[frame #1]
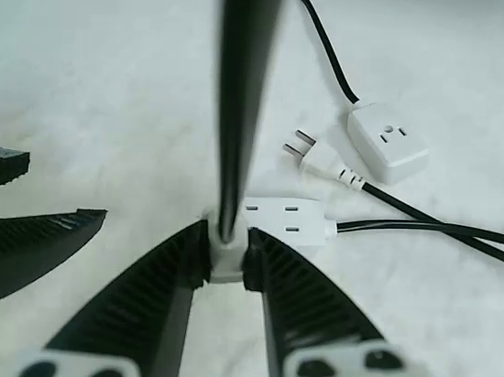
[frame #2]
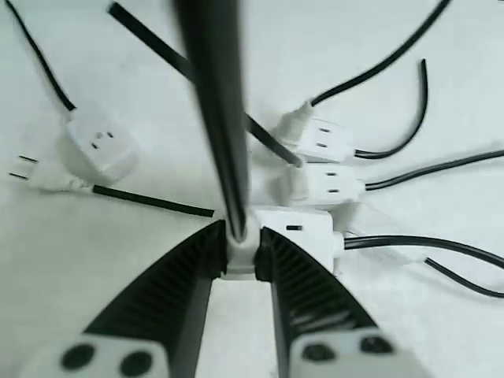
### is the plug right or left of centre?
left

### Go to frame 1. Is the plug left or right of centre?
right

